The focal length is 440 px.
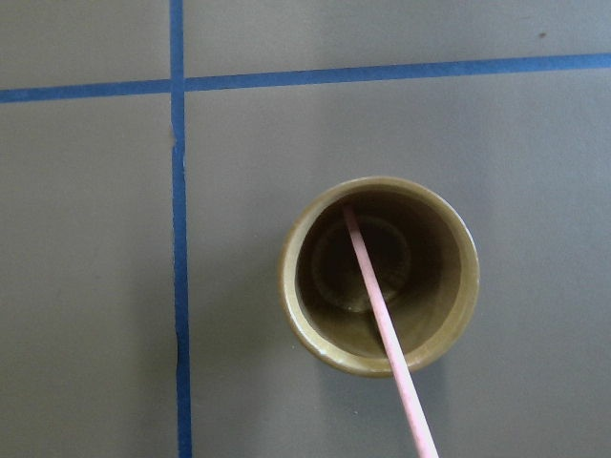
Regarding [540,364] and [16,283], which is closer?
[540,364]

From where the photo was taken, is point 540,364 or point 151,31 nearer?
point 540,364

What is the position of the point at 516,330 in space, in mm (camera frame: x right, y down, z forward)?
(145, 71, 304)

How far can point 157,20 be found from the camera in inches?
12.90

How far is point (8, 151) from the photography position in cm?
33.2

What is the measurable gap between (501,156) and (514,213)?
40 mm

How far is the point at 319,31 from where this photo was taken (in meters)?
0.320

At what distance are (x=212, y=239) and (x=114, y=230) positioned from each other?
7.4 centimetres

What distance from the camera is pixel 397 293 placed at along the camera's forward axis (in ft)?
0.981

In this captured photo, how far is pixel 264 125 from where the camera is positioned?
1.051 feet

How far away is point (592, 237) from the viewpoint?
0.303 m

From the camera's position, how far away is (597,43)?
30.6cm

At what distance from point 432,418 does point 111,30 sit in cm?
36.6

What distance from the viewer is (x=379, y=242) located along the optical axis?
0.998 ft

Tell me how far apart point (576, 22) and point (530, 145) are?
3.65 inches

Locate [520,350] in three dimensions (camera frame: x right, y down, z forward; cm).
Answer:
(14.7, 8.5, 30.3)

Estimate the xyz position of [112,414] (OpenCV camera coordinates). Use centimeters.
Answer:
(-14.2, 13.7, 32.2)

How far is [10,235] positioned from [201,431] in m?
0.204

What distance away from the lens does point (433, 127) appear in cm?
31.2

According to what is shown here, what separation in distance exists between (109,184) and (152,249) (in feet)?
0.191
